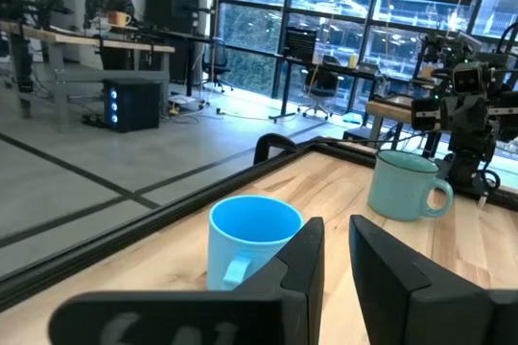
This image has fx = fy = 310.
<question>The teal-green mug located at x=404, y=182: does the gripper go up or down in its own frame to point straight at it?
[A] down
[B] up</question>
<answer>[A]</answer>
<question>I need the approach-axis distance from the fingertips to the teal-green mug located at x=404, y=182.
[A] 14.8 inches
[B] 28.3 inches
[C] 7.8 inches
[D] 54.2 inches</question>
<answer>[A]</answer>
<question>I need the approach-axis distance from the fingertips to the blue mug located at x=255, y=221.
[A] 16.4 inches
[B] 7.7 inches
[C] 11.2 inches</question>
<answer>[B]</answer>
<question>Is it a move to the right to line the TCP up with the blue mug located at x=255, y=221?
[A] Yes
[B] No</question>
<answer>[B]</answer>
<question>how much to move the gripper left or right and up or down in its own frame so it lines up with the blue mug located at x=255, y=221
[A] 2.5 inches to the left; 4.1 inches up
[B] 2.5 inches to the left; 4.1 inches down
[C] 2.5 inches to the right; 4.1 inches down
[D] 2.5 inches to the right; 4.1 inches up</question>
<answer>[B]</answer>
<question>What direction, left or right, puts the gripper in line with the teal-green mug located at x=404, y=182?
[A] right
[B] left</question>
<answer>[A]</answer>
